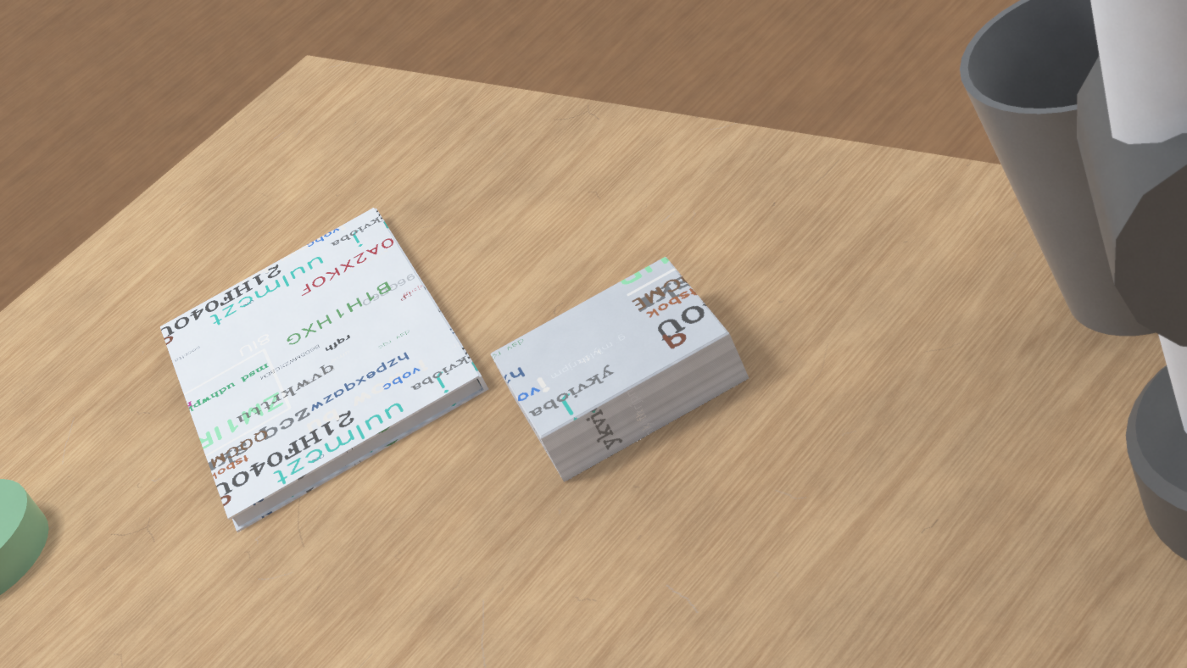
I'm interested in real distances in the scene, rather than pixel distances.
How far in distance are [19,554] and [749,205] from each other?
0.369m

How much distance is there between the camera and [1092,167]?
0.576 metres

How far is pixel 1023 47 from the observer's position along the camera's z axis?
721 mm

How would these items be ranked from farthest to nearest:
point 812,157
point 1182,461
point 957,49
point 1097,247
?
point 957,49 → point 812,157 → point 1097,247 → point 1182,461

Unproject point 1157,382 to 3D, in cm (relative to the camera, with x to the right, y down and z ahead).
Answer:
(19.0, 1.6, 65.1)

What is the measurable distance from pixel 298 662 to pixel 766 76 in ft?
6.542

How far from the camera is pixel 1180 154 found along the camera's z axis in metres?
0.527

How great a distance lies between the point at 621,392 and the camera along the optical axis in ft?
2.540

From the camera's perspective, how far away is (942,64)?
2521 millimetres

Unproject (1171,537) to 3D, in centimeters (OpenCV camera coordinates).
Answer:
(18.8, 6.6, 62.8)

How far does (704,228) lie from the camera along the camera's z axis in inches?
35.00

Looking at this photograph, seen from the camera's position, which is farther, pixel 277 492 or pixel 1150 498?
pixel 277 492

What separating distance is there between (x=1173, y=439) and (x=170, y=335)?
53.5cm

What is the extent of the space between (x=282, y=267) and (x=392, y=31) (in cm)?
230.1

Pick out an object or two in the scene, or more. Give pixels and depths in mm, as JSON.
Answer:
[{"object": "book", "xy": [315, 367], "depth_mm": 906}]

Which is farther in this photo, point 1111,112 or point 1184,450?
point 1184,450

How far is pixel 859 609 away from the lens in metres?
0.672

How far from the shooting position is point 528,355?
81.7cm
